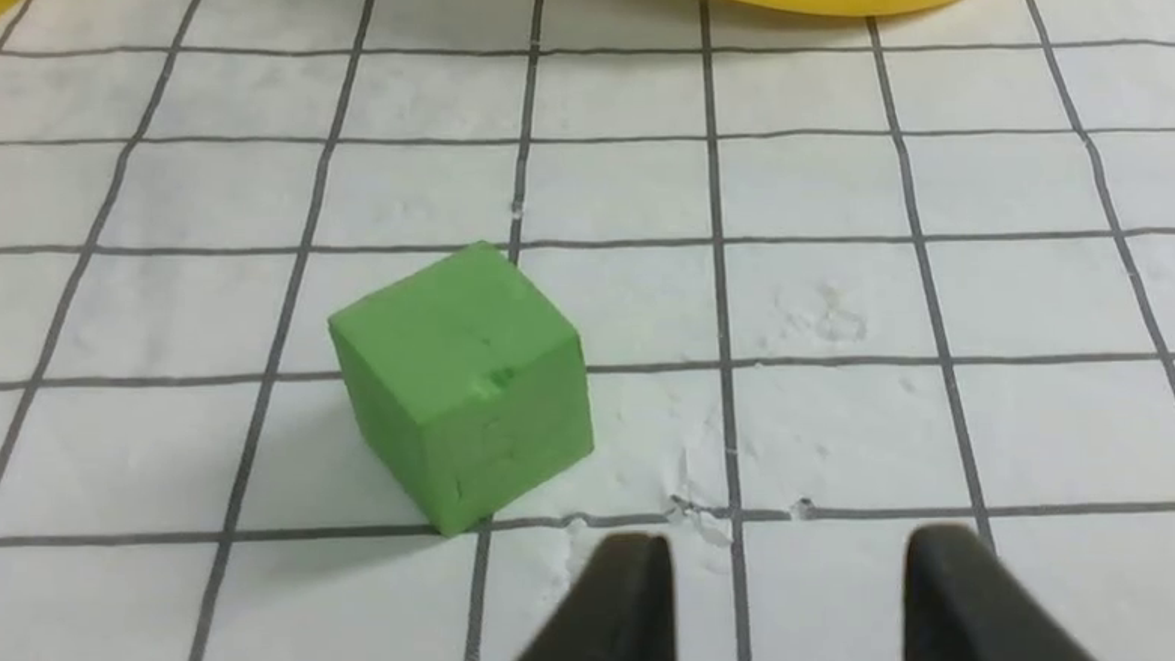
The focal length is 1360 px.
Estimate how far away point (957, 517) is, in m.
0.263
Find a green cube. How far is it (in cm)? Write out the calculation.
Pixel: (458, 348)
Edges: (408, 278), (530, 488)
Span in pixels = √((530 − 408)² + (488 − 278)²) = 243 px
Actual span ≈ 4.6 cm
Depth = focal length × actual span / span in pixels = 1360 × 4.6 / 243 = 25.7 cm
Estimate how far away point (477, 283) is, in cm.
25.8
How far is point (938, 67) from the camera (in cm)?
37.2
